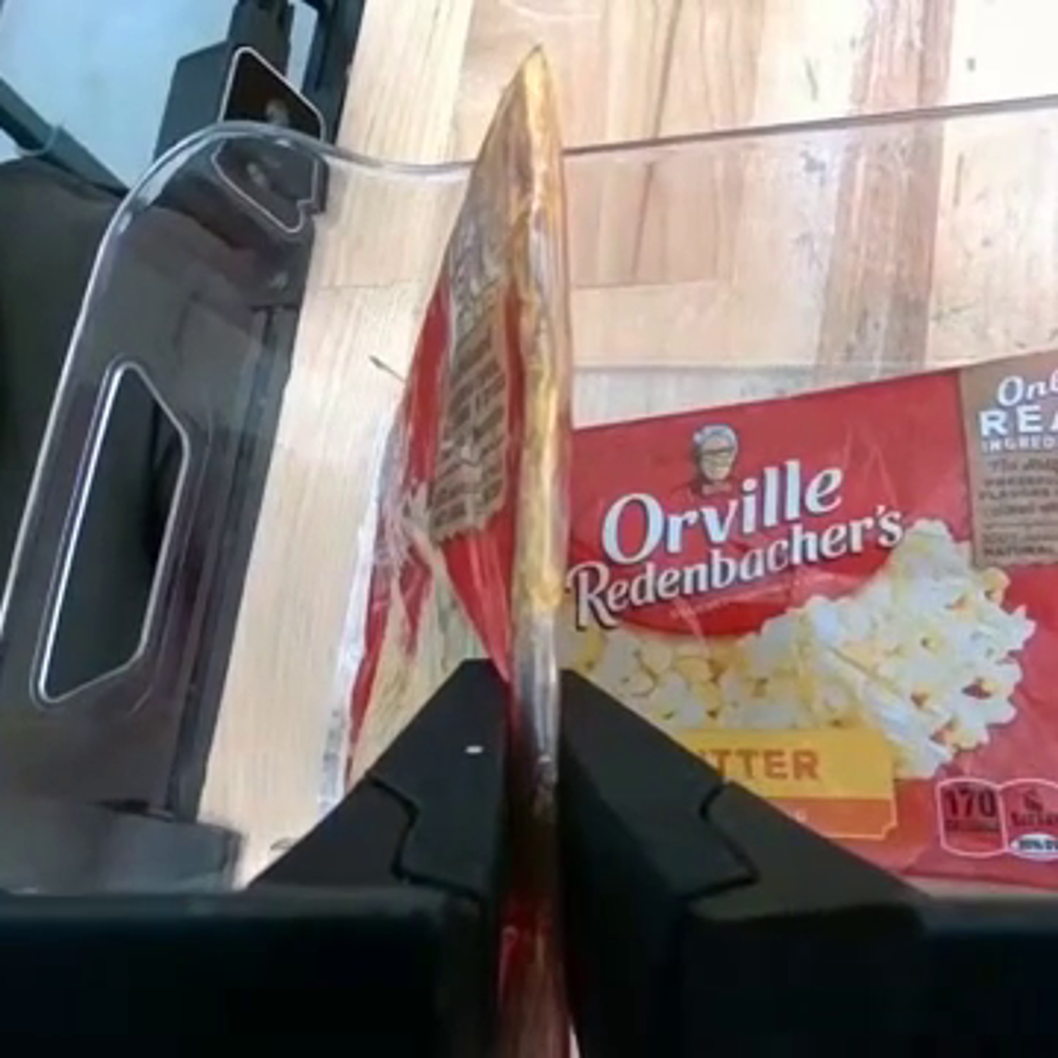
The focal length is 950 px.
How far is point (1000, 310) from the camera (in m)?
0.215
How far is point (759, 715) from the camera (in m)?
0.195
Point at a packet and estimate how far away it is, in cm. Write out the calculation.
Position in the image: (897, 603)
Endpoints: (870, 383), (944, 877)
Span in pixels = sqrt((944 - 870)**2 + (877 - 383)**2) = 500 px
Physical span ~ 10.0 cm
Depth = focal length * physical span / span in pixels = 950 * 10.0 / 500 = 19.0 cm
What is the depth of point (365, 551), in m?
0.284
